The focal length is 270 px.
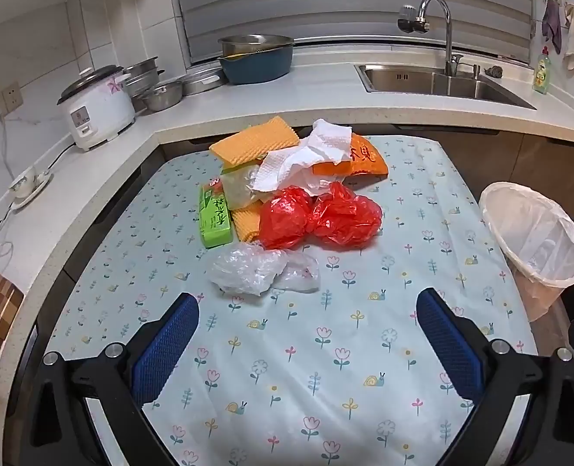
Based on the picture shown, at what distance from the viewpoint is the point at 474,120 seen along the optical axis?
0.48 m

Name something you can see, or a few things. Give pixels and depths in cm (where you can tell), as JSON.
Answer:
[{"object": "floral tablecloth", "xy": [305, 365], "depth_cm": 24.1}, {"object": "rice cooker", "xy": [95, 106], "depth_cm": 57.5}, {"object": "green box", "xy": [214, 216], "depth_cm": 40.4}, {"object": "blue basin", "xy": [256, 57], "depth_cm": 71.7}, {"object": "white paper towel", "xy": [305, 160], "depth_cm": 33.9}, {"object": "soap bottle", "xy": [542, 71]}]

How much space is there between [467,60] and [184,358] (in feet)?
4.33

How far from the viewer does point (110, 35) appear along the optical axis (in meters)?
0.76

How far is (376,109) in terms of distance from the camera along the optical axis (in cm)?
51.4

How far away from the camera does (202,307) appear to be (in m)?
0.31

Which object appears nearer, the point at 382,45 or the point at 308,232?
the point at 308,232

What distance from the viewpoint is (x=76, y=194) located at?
0.46 m

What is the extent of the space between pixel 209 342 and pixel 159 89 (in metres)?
0.90

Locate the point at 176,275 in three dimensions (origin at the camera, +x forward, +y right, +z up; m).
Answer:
(0.353, -0.156, -0.061)

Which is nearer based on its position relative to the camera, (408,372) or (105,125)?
(408,372)

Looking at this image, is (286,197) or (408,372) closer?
(408,372)

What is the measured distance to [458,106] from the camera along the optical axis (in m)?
0.49

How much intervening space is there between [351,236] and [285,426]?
0.22 m

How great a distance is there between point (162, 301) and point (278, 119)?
0.33 m

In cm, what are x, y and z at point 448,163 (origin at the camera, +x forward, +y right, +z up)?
(43.5, 31.0, 13.1)

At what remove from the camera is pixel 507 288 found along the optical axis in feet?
0.78

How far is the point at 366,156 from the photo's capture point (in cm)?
39.8
